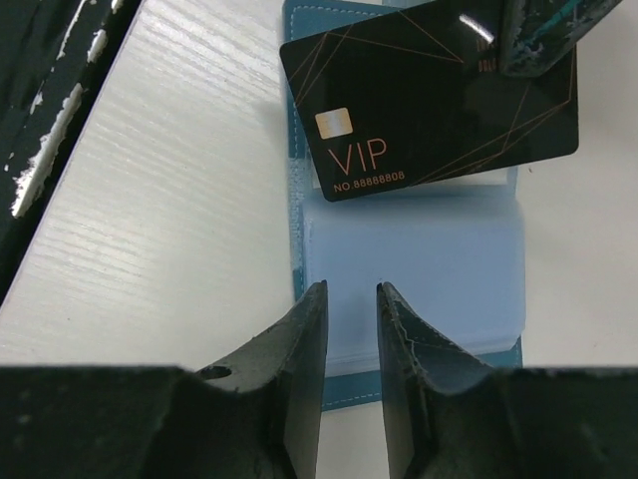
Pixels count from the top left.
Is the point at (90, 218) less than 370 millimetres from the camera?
Yes
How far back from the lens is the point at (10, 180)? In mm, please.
146 millimetres
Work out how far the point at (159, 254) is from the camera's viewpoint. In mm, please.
159 millimetres
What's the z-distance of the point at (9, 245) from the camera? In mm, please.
147 millimetres
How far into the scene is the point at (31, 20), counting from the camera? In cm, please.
14.5 centimetres
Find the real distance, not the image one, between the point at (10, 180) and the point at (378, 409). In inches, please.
6.2 inches
